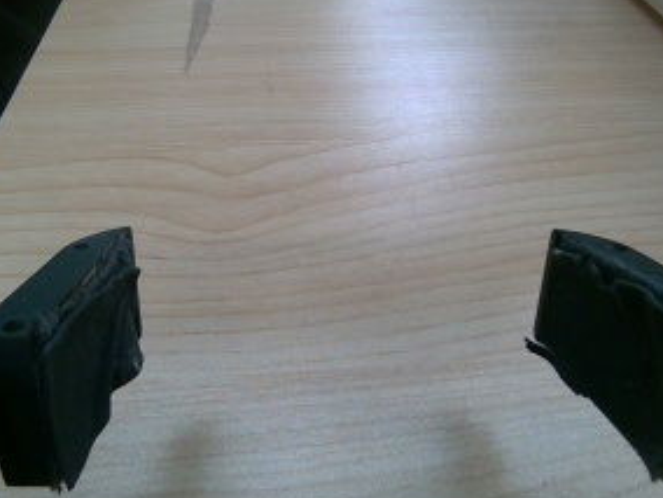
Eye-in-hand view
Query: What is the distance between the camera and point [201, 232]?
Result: 15.2 cm
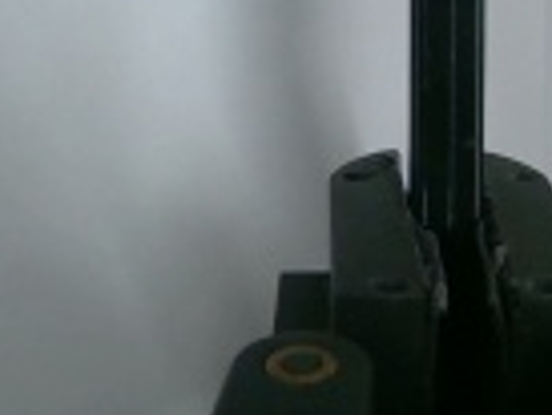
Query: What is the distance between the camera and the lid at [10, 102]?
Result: 15.6 cm
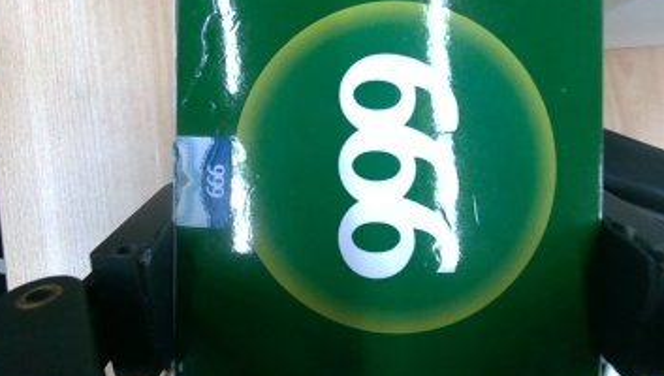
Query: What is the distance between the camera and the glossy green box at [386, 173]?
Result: 7.3 cm
